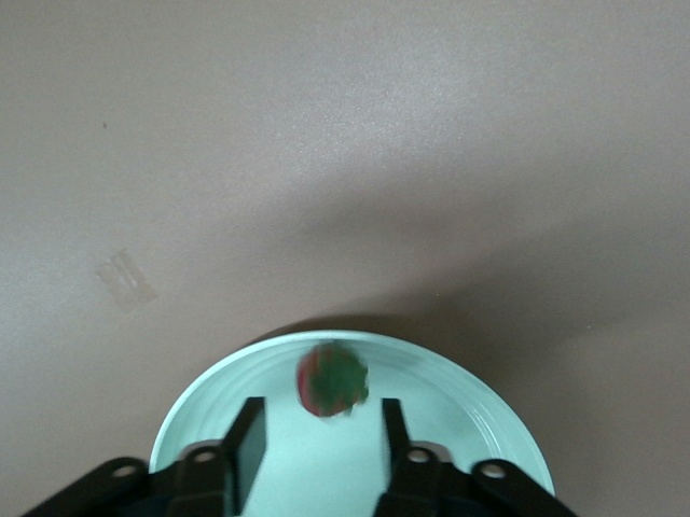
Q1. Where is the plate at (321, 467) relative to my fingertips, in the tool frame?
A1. left by 0.4 centimetres, down by 4.9 centimetres, forward by 4.9 centimetres

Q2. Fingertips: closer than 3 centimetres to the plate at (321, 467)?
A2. no

